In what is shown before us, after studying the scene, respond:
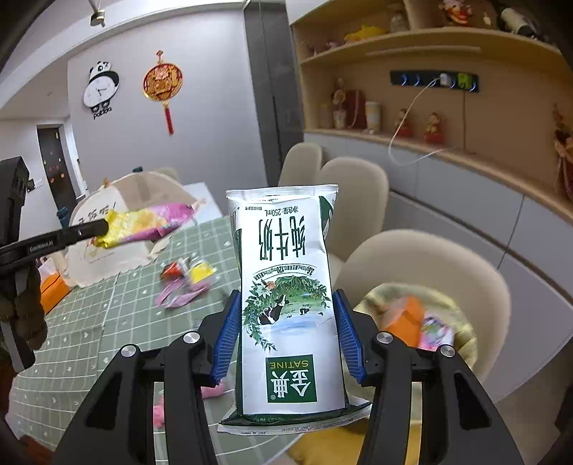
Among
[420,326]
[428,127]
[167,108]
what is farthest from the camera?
[167,108]

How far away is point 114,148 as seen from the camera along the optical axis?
145.3 centimetres

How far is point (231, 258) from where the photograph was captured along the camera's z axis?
0.54 metres

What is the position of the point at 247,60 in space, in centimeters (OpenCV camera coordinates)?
(-36.6, -164.4, 161.3)

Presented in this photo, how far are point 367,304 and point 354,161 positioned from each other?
67.8cm

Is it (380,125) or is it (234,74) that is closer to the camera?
(380,125)

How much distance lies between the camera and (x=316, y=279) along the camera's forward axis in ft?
0.38

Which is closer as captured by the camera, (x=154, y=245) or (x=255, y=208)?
(x=255, y=208)

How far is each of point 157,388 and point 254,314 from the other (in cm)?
32.3

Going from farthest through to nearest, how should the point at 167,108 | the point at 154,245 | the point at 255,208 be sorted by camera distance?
the point at 167,108
the point at 154,245
the point at 255,208

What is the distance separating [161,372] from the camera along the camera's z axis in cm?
5.9

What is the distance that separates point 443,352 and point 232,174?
2.21 metres

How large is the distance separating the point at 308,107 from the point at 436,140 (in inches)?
31.30

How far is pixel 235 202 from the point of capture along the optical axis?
0.14 metres

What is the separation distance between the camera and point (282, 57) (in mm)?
1173

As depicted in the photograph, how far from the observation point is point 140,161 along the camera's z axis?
1.64 meters

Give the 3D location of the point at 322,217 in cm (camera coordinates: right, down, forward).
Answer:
(2.2, -0.9, 13.2)

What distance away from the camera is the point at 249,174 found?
216.7cm

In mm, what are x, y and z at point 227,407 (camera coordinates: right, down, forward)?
(-84, 247, 235)

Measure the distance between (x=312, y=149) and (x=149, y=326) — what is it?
1145 millimetres

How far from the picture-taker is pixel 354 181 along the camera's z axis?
82.7 cm

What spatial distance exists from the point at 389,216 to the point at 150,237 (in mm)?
925

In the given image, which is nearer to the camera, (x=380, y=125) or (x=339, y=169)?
(x=339, y=169)
